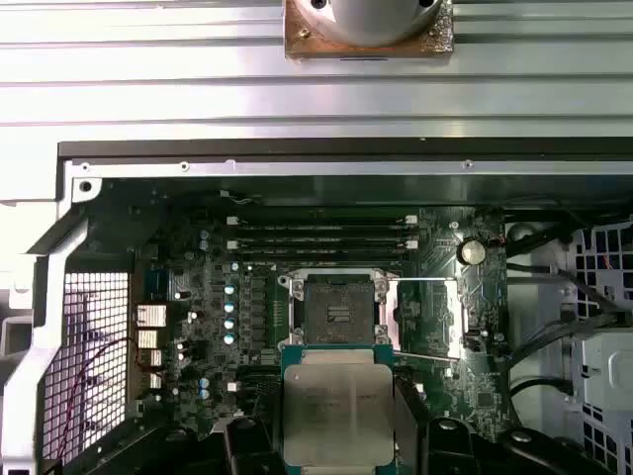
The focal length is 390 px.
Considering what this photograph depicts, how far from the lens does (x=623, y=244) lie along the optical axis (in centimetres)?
28.3

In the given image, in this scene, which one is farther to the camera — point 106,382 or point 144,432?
point 144,432

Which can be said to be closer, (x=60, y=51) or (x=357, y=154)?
(x=357, y=154)

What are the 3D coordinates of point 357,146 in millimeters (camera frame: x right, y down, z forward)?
(21, -45, 188)

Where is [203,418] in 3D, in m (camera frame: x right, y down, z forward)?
(-0.093, 0.148, 0.328)

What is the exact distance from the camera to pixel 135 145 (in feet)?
0.627

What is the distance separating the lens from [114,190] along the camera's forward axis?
8.86 inches

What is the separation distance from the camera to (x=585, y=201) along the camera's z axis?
1.042 feet

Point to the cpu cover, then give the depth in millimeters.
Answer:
(426, 318), 330 millimeters

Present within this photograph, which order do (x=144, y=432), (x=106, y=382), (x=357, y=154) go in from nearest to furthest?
1. (x=357, y=154)
2. (x=106, y=382)
3. (x=144, y=432)

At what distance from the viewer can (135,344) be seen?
12.03 inches

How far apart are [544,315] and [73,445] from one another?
368mm

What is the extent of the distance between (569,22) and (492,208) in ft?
0.650

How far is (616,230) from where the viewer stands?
28.9cm

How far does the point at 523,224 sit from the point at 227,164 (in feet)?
0.920

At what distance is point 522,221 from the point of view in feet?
1.147

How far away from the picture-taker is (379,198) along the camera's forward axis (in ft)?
1.026

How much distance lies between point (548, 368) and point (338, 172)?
283 mm
